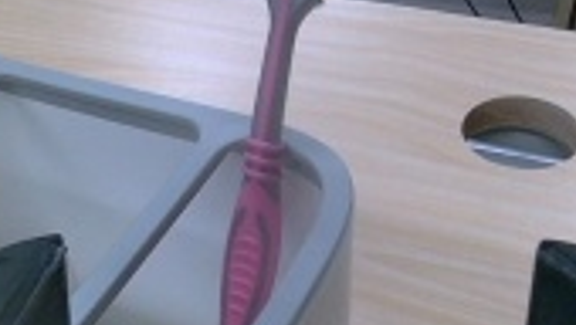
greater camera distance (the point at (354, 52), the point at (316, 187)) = The point at (354, 52).
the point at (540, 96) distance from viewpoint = 35.0 centimetres.
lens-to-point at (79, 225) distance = 23.0 centimetres.
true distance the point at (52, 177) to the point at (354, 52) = 20.9 centimetres.
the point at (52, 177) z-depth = 21.8 centimetres.
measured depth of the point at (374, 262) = 28.3 centimetres.
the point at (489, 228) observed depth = 29.2 centimetres.
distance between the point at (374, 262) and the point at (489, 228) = 4.8 centimetres.
